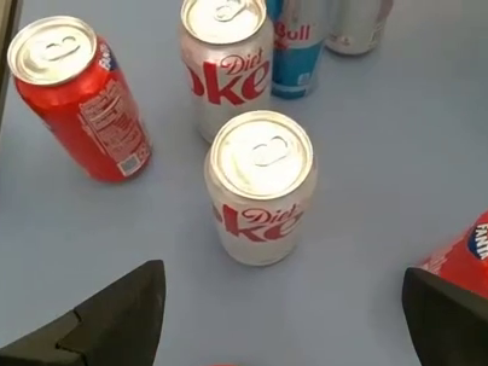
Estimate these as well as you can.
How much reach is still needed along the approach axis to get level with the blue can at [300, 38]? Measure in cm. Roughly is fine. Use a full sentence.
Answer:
Counting only the direction the gripper points, the blue can at [300, 38] is ahead of the jaw tips by 24 cm.
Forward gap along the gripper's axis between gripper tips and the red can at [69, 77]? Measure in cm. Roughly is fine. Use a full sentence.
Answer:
The along-axis distance from the fingertips to the red can at [69, 77] works out to 15 cm.
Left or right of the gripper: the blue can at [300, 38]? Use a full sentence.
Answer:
For alignment with the blue can at [300, 38], the direction of travel is right.
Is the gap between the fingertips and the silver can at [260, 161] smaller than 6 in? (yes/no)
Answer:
Yes.
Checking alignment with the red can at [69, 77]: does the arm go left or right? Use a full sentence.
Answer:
Relative to my fingers, the red can at [69, 77] is on my left.
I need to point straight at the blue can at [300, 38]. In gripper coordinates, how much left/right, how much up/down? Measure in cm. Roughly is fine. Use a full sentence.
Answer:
To line the gripper up with the blue can at [300, 38] in its own frame, it should move 2 cm right and 8 cm up.
